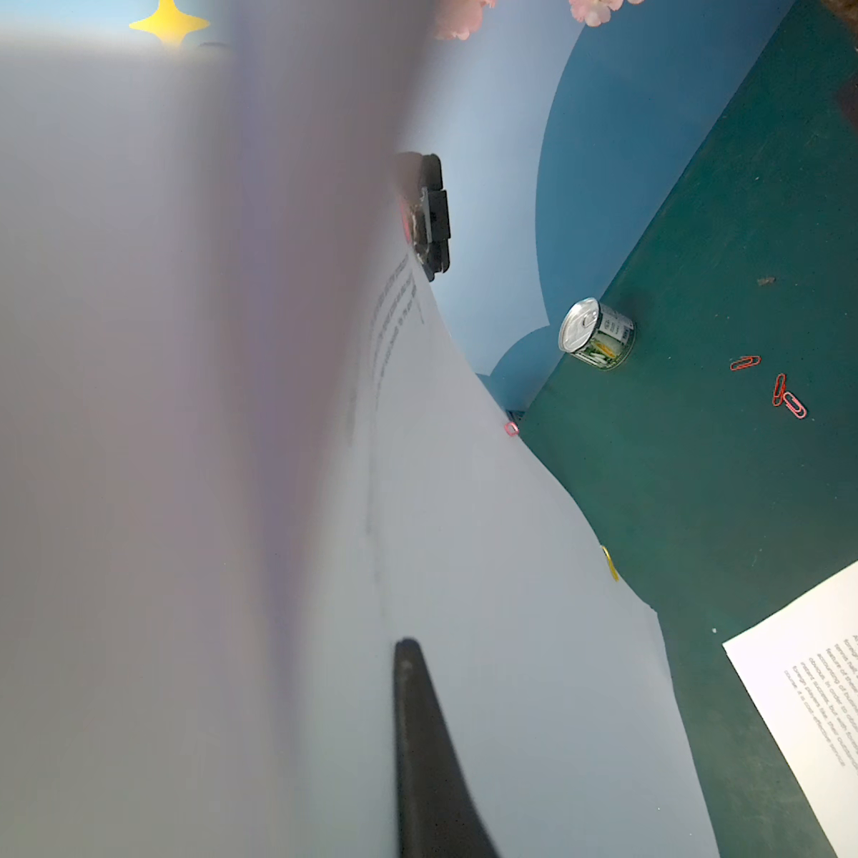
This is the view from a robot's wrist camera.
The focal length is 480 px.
Question: Check whether the width of the small can is under 6 centimeters. Reply YES or NO.
Answer: NO

Question: What's the camera's distance to the small can? Round it.
Answer: 62 centimeters

